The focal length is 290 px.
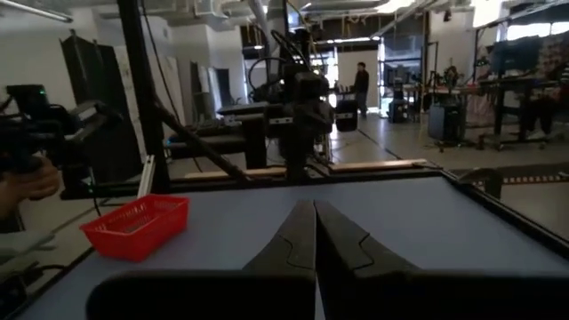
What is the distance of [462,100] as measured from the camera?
13.731 ft

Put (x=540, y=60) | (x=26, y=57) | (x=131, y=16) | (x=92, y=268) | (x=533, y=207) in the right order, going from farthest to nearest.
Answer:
(x=540, y=60) > (x=26, y=57) > (x=533, y=207) > (x=131, y=16) > (x=92, y=268)

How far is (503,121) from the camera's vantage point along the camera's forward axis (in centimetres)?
412.9

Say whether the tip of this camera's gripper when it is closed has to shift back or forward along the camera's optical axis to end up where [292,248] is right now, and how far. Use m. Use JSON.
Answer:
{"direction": "back", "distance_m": 0.041}

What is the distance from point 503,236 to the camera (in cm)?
45.3

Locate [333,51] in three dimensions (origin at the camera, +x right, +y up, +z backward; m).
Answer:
(0.767, 1.818, -4.723)

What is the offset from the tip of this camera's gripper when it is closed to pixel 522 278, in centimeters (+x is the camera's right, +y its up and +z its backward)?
(2.0, 0.4, 7.2)

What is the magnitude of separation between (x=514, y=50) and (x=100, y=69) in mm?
5016

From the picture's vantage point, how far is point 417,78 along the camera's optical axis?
472.0cm

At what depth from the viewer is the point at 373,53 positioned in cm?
480.4

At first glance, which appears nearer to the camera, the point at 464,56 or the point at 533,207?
the point at 533,207

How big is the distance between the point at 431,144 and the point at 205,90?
3424 millimetres

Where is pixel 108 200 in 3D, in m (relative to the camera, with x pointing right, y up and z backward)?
(-0.493, -0.105, -0.791)

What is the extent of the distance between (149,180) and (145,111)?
0.565ft

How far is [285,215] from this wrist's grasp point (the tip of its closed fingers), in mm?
480

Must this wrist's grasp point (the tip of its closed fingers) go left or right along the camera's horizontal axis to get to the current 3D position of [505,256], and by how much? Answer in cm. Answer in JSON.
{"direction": "right", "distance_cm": 29.8}

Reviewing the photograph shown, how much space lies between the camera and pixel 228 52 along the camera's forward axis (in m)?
4.572

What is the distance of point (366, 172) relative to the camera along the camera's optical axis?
0.784 meters

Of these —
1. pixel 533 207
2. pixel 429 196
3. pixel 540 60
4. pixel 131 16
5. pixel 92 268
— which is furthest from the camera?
pixel 540 60

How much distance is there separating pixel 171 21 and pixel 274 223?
15.445 feet

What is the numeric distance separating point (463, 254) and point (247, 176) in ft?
1.673

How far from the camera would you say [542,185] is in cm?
264.3

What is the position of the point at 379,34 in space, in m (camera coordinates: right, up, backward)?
(1.506, 2.091, -4.701)

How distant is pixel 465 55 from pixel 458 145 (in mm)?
1685

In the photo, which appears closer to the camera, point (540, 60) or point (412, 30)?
point (540, 60)

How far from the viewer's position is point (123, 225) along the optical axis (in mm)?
534

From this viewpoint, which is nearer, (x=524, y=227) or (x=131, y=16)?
(x=524, y=227)
